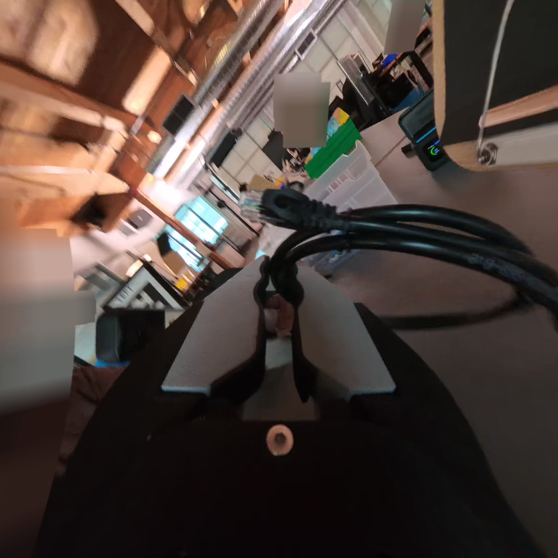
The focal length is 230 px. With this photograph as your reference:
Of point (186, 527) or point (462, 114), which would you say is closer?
point (186, 527)

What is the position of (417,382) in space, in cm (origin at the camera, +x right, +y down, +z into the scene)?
(3.9, 2.9, 6.6)

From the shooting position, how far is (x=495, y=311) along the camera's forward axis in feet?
0.544

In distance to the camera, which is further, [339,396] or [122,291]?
[122,291]

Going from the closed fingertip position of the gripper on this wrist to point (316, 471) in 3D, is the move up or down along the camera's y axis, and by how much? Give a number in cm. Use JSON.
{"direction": "down", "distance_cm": 5.1}

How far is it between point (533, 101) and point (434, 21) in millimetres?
105

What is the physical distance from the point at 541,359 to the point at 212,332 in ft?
0.590

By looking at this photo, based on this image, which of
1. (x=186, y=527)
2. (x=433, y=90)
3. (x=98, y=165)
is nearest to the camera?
(x=186, y=527)

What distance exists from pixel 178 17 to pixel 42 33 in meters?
1.869

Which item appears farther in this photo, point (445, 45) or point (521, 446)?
point (445, 45)

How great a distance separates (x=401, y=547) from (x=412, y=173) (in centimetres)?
49.3

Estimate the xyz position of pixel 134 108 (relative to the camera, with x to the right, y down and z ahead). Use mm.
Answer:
(-2397, -2830, 3881)

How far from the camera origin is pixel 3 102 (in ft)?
7.807

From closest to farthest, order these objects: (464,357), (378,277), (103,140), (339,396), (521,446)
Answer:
(339,396) < (521,446) < (464,357) < (378,277) < (103,140)

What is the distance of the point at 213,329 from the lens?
0.082 metres

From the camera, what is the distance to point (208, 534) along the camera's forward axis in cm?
3.8

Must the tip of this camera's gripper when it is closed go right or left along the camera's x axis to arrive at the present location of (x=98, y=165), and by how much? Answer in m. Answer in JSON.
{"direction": "left", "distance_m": 3.188}

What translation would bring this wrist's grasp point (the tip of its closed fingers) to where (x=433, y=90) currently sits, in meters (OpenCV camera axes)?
(0.227, -0.263, 0.191)

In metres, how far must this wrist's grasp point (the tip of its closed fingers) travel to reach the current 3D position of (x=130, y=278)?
0.912

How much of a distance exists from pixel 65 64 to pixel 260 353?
419.4 centimetres

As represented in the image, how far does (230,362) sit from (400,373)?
5.0 cm

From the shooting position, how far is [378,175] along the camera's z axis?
0.300m

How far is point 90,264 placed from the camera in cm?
438.7

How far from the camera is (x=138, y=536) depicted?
3.8 centimetres

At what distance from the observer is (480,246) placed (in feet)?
0.294

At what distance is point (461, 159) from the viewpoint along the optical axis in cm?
17.3

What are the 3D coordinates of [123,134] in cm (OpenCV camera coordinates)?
(-263.3, -245.1, 396.0)
